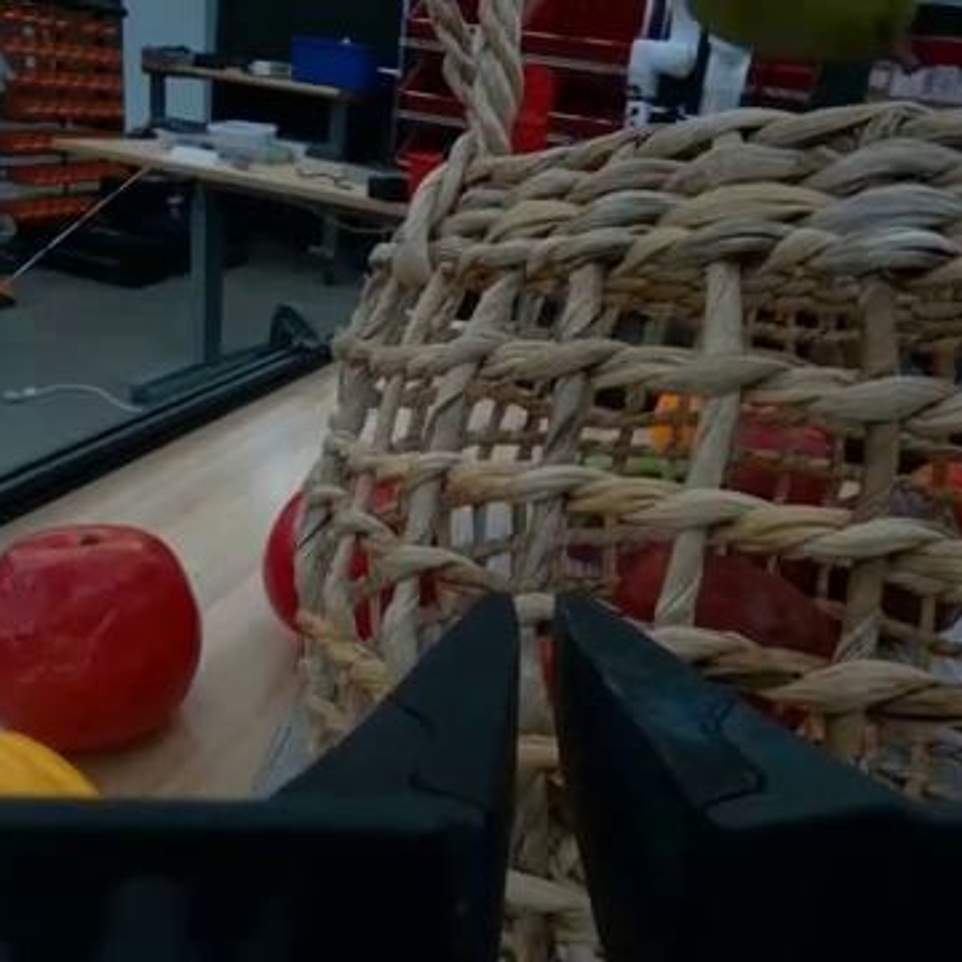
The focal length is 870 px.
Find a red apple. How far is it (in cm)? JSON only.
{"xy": [84, 626], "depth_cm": 28.1}
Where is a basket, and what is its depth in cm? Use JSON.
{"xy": [869, 252], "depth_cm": 12.9}
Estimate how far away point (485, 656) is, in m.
0.085
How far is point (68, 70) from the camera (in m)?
3.621
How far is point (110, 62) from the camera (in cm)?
381.5
